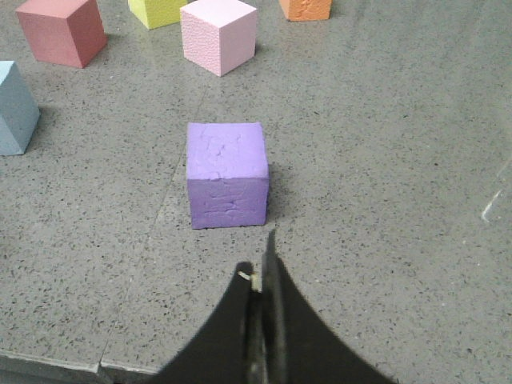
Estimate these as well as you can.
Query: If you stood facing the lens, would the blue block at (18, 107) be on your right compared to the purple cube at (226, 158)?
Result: yes
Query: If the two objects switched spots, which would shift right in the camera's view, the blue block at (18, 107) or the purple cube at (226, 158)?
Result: the blue block
